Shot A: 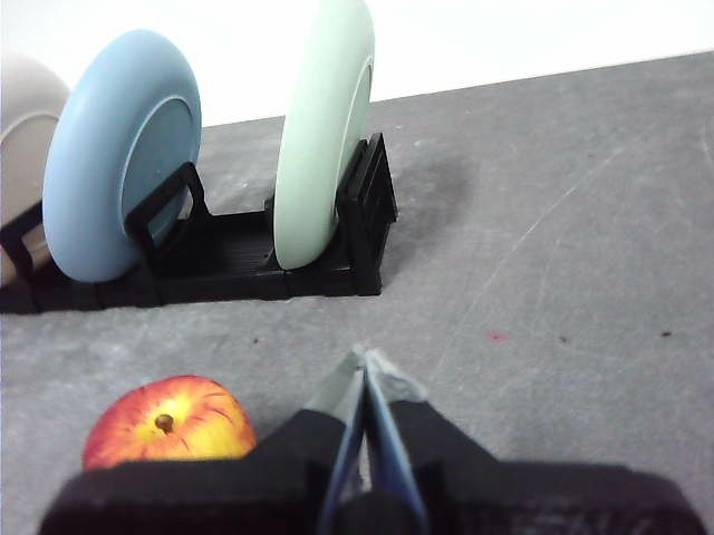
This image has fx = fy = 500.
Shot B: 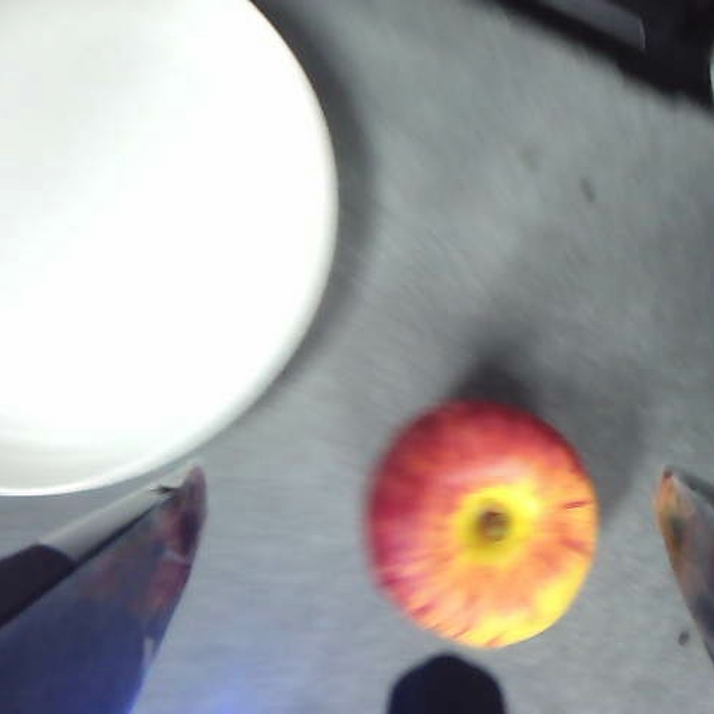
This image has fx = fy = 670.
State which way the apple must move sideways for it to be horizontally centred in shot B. left
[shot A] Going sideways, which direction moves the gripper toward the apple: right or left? left
